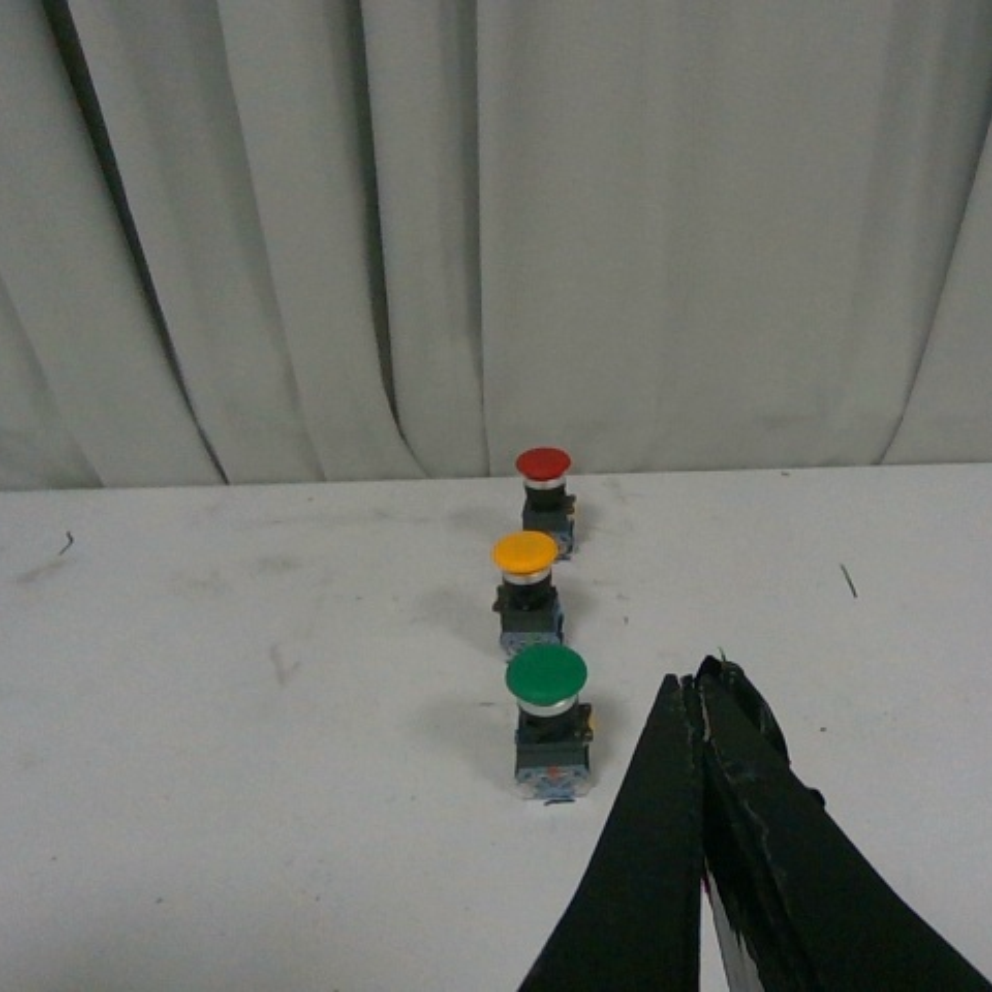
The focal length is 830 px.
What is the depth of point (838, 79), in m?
0.514
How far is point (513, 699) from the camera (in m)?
0.475
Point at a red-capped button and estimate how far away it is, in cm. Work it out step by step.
Pixel: (540, 463)
Endpoints: (515, 463), (569, 463)
Span in pixels = 569 − 515 = 54 px
Physical span ≈ 3.7 cm
Distance = focal length × physical span / span in pixels = 830 × 3.7 / 54 = 56.9 cm
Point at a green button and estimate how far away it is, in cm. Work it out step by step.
Pixel: (544, 672)
Endpoints: (507, 675), (585, 675)
Span in pixels = 585 − 507 = 78 px
Physical span ≈ 3.6 cm
Distance = focal length × physical span / span in pixels = 830 × 3.6 / 78 = 38.3 cm
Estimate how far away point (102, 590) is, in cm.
58.2
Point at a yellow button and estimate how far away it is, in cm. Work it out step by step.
Pixel: (521, 552)
Endpoints: (492, 553), (556, 553)
Span in pixels = 556 − 492 = 64 px
Physical span ≈ 3.7 cm
Distance = focal length × physical span / span in pixels = 830 × 3.7 / 64 = 48.0 cm
